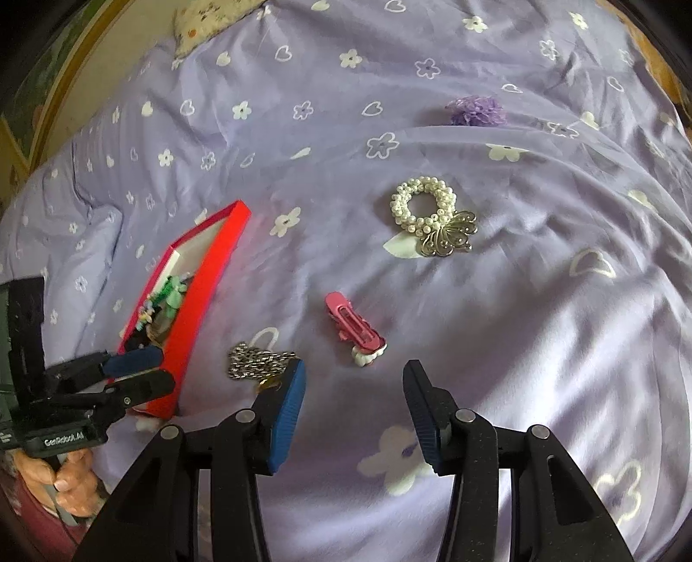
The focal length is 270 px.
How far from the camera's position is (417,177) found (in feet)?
0.753

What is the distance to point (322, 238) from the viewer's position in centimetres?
23.8

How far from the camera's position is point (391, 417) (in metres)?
0.124

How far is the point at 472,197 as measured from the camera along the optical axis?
18.9 cm

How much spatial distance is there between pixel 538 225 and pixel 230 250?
31.7 cm

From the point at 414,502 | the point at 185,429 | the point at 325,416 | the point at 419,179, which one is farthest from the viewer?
the point at 419,179

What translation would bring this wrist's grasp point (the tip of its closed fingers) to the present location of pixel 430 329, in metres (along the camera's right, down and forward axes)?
(0.045, -0.017, 0.019)

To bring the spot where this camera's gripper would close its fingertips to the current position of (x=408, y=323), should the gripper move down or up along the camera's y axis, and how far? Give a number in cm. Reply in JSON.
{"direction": "up", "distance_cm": 2.1}

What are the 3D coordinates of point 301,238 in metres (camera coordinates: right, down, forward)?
(-0.048, -0.056, 0.250)

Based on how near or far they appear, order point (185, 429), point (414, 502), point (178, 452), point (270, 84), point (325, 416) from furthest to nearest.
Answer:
point (270, 84) → point (185, 429) → point (325, 416) → point (414, 502) → point (178, 452)

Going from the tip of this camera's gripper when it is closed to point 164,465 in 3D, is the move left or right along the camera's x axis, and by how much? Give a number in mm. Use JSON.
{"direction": "left", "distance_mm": 53}

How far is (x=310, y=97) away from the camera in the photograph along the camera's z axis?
0.398 meters

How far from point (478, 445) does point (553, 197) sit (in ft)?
0.643

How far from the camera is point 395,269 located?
0.187 metres

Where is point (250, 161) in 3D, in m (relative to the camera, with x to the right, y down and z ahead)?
(-0.186, -0.250, 0.420)

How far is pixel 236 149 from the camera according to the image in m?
0.459

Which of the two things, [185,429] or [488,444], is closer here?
[488,444]

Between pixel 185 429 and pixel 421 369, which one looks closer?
pixel 421 369

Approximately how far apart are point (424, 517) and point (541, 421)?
66 millimetres

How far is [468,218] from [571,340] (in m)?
0.121

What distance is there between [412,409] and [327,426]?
5.8cm

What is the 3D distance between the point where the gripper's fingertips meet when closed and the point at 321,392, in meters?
0.032

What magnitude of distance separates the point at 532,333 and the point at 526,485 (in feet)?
0.248

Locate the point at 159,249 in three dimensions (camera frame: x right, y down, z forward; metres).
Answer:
(-0.408, -0.101, 0.453)

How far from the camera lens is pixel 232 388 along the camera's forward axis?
179mm

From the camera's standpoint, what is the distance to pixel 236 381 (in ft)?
0.596

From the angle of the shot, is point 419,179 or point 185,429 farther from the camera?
point 419,179
